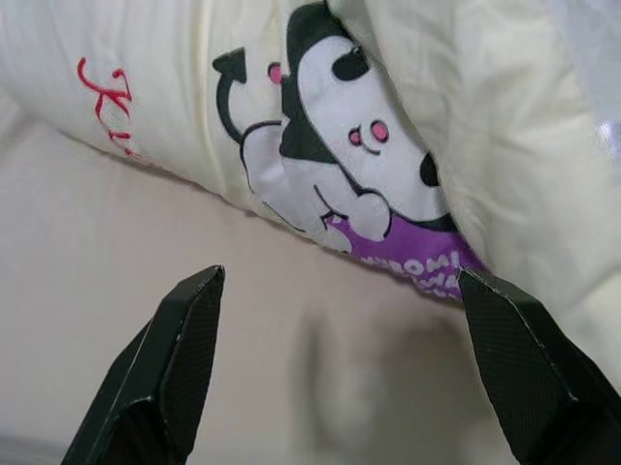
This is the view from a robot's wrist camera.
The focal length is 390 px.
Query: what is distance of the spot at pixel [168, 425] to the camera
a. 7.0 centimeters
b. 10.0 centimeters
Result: a
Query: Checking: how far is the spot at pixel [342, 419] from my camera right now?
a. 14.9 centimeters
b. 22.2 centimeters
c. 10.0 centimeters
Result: b
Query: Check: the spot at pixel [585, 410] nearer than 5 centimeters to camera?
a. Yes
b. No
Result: b
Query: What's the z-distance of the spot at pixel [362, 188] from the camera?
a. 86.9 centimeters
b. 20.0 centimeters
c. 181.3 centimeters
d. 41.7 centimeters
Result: b
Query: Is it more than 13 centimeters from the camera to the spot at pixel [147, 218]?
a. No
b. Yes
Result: b
